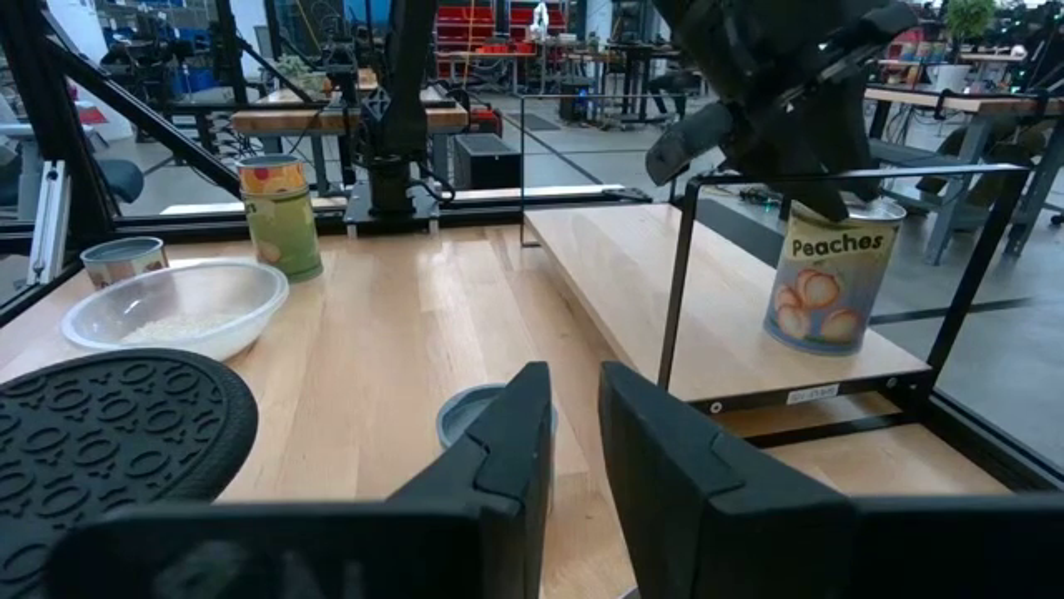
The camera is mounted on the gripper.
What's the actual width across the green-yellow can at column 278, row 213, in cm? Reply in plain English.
The width of the green-yellow can at column 278, row 213 is 6.1 cm.
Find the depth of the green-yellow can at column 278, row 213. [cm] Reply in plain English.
The photo places the green-yellow can at column 278, row 213 at a depth of 54.5 cm.
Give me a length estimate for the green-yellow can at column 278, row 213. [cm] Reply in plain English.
In real life, the green-yellow can at column 278, row 213 is about 9.3 cm long.
